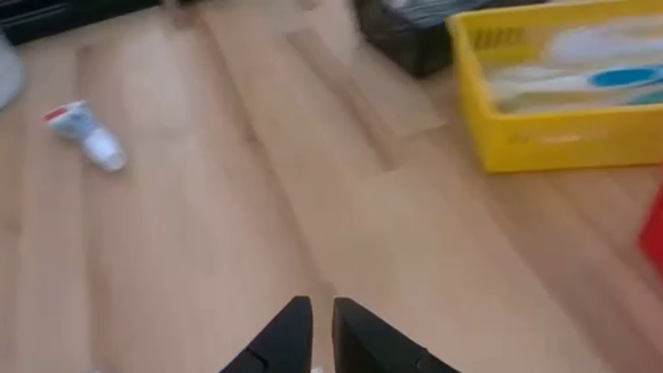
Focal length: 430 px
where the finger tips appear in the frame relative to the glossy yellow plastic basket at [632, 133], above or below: below
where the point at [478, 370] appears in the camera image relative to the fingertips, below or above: below
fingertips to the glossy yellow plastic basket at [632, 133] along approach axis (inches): 6.0
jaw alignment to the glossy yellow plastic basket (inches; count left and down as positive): (-7.3, -1.1)
